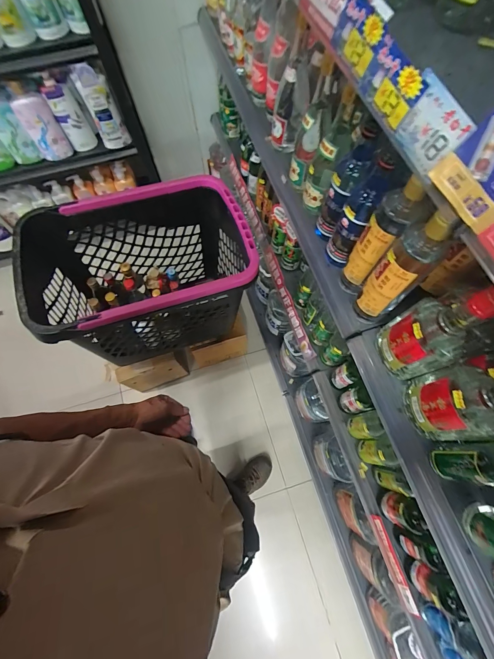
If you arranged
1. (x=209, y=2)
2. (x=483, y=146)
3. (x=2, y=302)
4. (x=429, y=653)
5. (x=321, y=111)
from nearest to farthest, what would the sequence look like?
(x=483, y=146)
(x=321, y=111)
(x=429, y=653)
(x=209, y=2)
(x=2, y=302)

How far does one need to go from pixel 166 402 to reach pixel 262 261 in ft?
2.343

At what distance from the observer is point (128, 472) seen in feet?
1.027

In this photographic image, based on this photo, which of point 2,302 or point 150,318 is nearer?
point 150,318

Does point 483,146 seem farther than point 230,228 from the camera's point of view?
No

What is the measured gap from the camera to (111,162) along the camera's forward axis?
1.301 m

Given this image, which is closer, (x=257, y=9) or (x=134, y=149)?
(x=257, y=9)

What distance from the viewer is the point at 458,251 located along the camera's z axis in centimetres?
44.9

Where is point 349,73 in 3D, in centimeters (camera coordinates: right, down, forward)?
(12.4, -31.0, 35.2)

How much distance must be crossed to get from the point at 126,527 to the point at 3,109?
1.407 metres

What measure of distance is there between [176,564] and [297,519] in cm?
111.9

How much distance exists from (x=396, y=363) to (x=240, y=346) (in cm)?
76.9

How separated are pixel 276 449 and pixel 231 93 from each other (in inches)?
56.61

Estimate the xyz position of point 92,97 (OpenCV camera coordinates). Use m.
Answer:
(-0.542, -0.817, 1.024)

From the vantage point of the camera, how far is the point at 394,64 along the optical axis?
295 mm

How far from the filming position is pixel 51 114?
1.070 m

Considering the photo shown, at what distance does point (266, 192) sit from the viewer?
0.967 m

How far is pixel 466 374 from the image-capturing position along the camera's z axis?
0.405 m

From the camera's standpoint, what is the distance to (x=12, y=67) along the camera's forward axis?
36.99 inches

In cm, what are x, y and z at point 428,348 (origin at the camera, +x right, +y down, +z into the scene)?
(29.6, 3.1, 47.5)

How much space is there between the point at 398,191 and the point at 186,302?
0.479 m

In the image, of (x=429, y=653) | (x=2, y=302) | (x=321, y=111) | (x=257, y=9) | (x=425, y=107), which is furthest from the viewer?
(x=2, y=302)

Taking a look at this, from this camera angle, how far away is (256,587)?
1.192m
